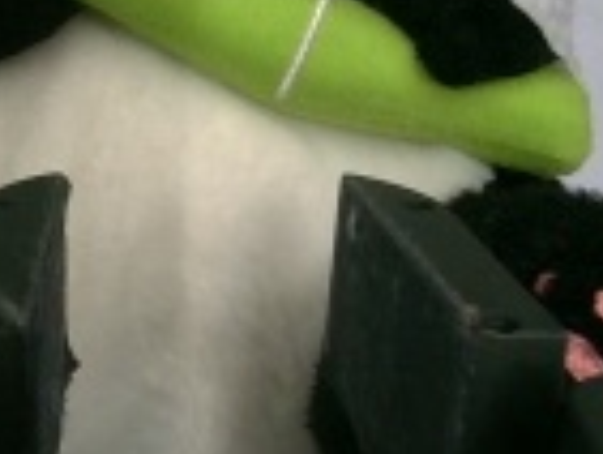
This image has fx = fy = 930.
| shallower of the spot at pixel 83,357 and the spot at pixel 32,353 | spot at pixel 32,353 |
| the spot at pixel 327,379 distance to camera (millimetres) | 115 |
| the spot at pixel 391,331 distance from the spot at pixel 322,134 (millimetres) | 46 |
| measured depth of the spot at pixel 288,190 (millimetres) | 127 |
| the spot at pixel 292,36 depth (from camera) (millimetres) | 132 |
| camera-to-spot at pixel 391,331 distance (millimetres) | 91 |
